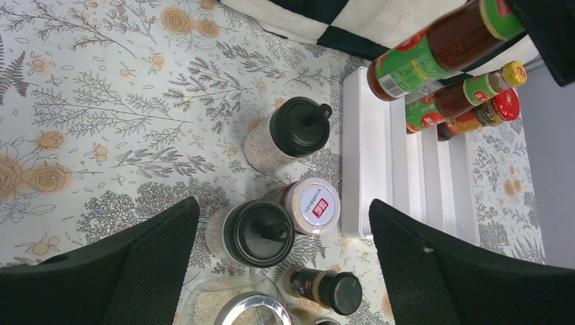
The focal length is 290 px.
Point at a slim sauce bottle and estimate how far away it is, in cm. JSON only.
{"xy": [474, 30], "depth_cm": 23.6}
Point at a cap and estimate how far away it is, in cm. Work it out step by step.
Pixel: (298, 123)
Edges: (290, 156), (309, 99)
Span in pixels = √((309 - 290)² + (156 - 99)²) = 60 px
True span ≈ 6.3 cm
Depth = focal length × true span / span in pixels = 290 × 6.3 / 60 = 30.4 cm
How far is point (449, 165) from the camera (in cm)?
57.9
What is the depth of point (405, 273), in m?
0.10
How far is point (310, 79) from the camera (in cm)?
46.3
